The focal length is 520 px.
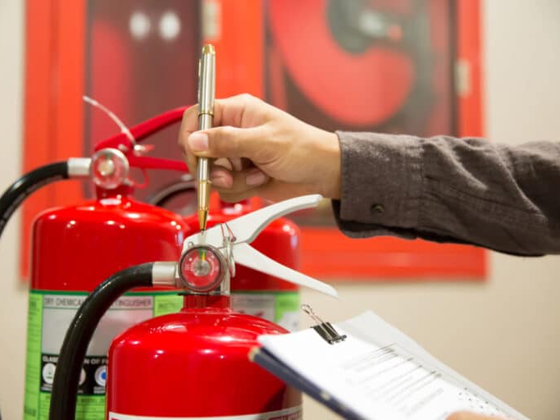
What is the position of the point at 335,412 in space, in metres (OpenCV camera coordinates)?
(0.03, 0.11, 0.27)

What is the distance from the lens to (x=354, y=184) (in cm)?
58

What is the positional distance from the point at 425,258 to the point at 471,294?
0.60ft

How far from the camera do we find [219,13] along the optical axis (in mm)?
1118

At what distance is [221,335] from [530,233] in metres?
0.43

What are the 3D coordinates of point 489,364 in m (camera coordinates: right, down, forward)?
(0.57, 0.42, 1.40)

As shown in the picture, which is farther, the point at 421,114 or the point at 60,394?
the point at 421,114

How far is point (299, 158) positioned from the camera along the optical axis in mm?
561

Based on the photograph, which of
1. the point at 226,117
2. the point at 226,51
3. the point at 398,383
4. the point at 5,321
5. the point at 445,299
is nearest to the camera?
the point at 398,383

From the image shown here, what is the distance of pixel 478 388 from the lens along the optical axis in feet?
1.42

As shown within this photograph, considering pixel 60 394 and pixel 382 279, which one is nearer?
pixel 60 394

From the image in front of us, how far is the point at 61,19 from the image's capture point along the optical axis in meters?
0.99

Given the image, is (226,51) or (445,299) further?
(445,299)

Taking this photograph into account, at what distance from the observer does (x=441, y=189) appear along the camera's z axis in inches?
23.2

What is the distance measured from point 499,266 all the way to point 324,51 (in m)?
0.76

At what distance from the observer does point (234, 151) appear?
491 mm

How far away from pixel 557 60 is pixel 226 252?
156 centimetres

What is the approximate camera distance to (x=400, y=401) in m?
0.32

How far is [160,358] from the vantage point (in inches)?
13.3

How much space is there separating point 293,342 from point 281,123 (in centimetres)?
29

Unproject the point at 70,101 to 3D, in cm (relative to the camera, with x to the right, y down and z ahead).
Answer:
(-41, -21, 99)

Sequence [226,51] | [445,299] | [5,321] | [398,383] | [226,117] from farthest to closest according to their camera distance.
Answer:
[445,299], [226,51], [5,321], [226,117], [398,383]

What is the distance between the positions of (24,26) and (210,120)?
719 mm
